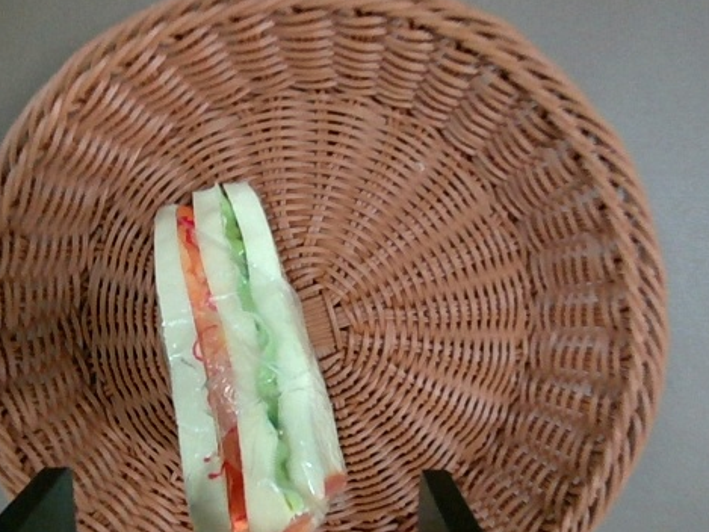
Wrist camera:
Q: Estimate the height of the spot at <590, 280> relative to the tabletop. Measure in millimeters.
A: 42
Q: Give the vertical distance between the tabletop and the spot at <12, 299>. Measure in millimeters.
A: 42
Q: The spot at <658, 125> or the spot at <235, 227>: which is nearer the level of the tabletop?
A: spot at <658, 125>
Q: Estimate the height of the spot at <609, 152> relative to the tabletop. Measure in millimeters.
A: 57
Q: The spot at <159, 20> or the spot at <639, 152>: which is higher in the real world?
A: spot at <159, 20>
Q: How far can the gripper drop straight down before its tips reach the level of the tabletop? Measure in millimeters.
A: 136
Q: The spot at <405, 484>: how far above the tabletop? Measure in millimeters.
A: 16
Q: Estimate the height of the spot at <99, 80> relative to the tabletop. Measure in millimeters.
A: 52
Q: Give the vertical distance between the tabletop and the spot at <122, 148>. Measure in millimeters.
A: 23
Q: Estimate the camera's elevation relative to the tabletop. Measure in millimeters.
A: 290
